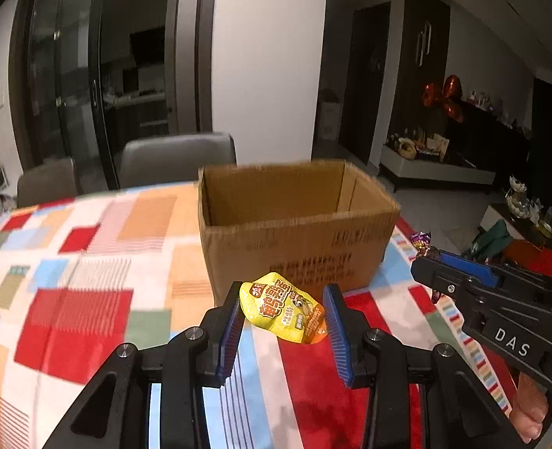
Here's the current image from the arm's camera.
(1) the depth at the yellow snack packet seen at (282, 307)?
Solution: 10.6 centimetres
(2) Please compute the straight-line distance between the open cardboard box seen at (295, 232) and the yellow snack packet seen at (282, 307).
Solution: 13.8 centimetres
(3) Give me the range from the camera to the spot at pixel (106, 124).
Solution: 117.9 centimetres
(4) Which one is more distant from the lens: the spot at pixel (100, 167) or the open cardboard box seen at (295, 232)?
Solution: the spot at pixel (100, 167)
